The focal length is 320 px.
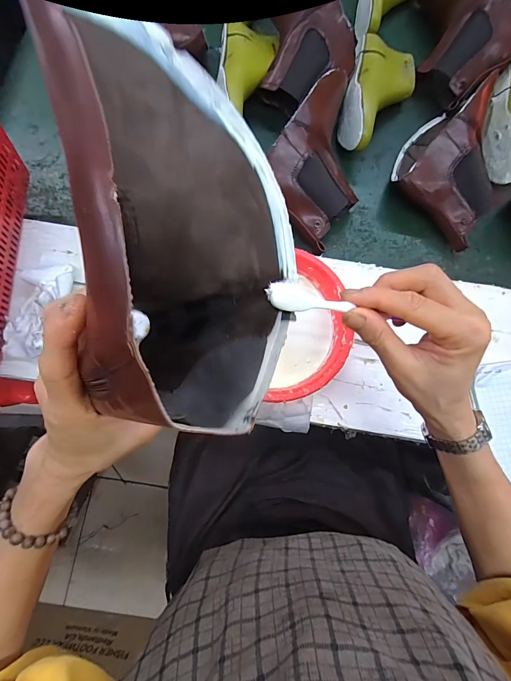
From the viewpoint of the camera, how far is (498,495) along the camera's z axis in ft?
0.905

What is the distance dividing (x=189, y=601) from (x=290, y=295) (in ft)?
0.769

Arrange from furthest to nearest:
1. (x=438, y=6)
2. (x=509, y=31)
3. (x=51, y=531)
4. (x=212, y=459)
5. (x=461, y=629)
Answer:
(x=438, y=6), (x=509, y=31), (x=212, y=459), (x=51, y=531), (x=461, y=629)

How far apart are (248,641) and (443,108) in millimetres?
792

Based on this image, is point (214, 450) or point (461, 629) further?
point (214, 450)

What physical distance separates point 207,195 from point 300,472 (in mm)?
405

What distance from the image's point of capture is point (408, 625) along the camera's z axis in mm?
194

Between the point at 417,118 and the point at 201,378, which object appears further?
the point at 417,118

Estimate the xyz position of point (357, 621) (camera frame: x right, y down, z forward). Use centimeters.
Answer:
(6.1, 16.9, 19.5)

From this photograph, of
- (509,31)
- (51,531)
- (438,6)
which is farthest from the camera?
(438,6)

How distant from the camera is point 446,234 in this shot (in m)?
0.523

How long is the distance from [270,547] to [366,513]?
0.203 meters

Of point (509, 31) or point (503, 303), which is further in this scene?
point (509, 31)

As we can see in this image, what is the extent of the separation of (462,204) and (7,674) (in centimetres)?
73.7

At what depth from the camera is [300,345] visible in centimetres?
42.0

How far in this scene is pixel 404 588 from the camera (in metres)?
0.227

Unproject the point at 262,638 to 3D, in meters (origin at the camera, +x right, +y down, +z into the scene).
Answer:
(0.004, 0.171, 0.187)

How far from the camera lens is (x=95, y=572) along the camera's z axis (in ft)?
3.531

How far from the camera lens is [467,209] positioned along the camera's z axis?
1.646ft

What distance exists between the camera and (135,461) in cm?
115.0

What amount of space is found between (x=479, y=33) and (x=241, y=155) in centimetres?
61.8

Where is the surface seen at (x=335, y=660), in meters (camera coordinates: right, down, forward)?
(0.041, 0.164, 0.166)

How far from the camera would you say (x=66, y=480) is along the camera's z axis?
0.241 m
